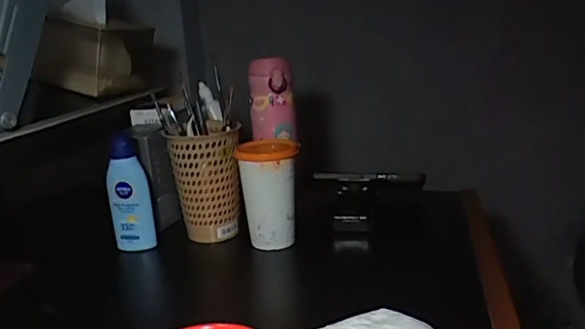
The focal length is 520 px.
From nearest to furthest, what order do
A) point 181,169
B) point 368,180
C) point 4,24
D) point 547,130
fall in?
1. point 4,24
2. point 181,169
3. point 368,180
4. point 547,130

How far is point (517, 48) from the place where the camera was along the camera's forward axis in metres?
0.82

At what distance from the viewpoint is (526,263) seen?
3.834 ft

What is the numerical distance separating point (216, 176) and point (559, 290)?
915 mm

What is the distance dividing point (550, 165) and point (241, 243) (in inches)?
28.27

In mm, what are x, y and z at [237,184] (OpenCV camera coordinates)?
(-71, 25, 667)

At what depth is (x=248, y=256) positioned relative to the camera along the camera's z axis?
697mm

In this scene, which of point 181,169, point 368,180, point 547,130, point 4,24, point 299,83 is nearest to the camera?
point 4,24

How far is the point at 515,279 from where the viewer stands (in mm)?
1189

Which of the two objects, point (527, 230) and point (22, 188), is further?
point (527, 230)

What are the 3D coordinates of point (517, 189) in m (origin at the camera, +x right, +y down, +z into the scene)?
(0.485, 0.054, 1.118)

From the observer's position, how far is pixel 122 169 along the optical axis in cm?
63.4

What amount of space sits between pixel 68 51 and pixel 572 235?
1030 millimetres

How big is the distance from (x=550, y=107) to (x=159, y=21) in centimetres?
80.7

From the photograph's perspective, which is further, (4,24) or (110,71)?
(110,71)

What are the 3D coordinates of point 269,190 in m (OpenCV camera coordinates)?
(-0.028, 0.031, 0.619)

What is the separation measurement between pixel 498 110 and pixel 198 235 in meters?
0.67

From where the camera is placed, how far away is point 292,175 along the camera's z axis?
0.62 metres

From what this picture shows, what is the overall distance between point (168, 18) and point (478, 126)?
28.01 inches

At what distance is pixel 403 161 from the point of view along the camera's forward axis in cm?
135.4

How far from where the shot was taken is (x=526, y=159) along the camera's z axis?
42.53 inches

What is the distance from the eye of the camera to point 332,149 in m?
1.33

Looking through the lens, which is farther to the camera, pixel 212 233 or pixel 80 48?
pixel 80 48
